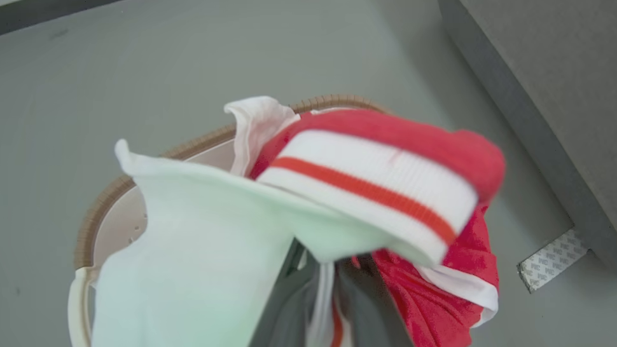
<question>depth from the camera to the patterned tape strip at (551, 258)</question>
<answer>about 411 mm</answer>
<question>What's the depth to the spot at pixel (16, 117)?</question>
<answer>about 425 mm</answer>
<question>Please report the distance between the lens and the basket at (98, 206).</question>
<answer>about 239 mm</answer>
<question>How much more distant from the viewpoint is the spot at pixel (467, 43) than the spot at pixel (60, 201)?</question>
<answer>about 61 mm</answer>
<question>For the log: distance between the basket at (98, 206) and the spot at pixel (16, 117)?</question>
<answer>about 314 mm</answer>
